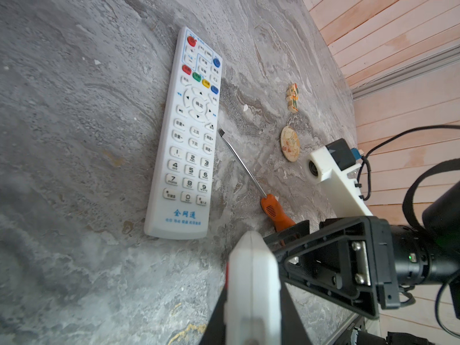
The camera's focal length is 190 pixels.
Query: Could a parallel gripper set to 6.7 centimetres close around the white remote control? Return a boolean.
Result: True
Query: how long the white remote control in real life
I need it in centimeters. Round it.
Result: 18 centimetres.
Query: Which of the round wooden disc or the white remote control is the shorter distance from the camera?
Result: The white remote control.
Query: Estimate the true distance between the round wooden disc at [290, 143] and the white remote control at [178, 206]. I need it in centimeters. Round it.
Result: 23 centimetres.
